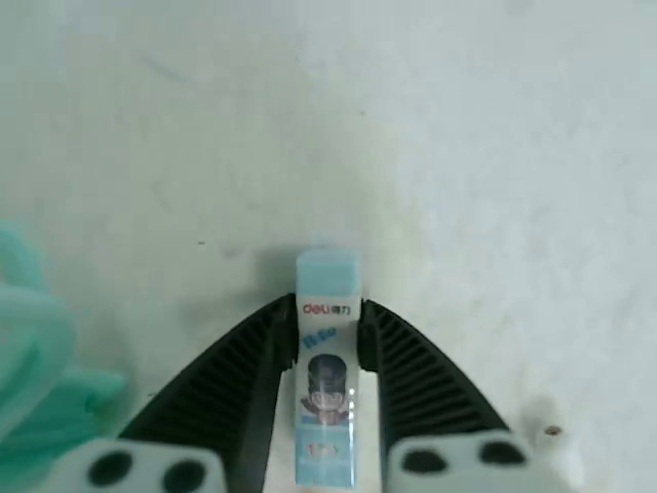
Question: Not the pixel distance, the real one: how far is the light-blue eraser at (329, 353) from the spot at (282, 90)?
[A] 1.2 inches
[B] 3.3 inches
[C] 2.0 inches
Answer: B

Question: please estimate depth for the spot at (144, 122)
[A] 3.3 inches
[B] 5.8 inches
Answer: B

Question: Say the depth of the light-blue eraser at (329, 353).
[A] 20.7 inches
[B] 10.3 inches
[C] 5.2 inches
[D] 2.6 inches
Answer: C

Question: Which is the far one, the spot at (202, 365) or the spot at (486, 37)?
[A] the spot at (486, 37)
[B] the spot at (202, 365)
Answer: A

Question: Is the camera closer to the spot at (211, 391) than to the spot at (282, 90)?
[A] No
[B] Yes
Answer: B

